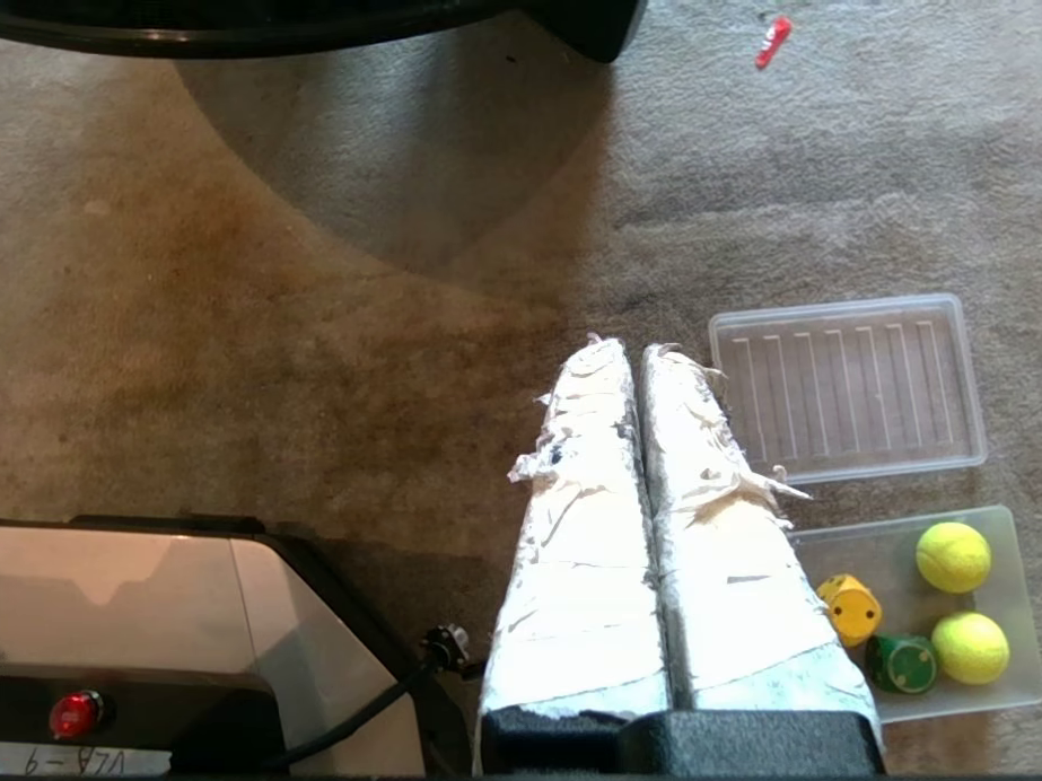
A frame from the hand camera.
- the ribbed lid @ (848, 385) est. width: 7.1 inches
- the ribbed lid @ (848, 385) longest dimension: 10.2 inches
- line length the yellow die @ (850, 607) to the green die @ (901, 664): 2.7 inches
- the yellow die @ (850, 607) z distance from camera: 26.2 inches
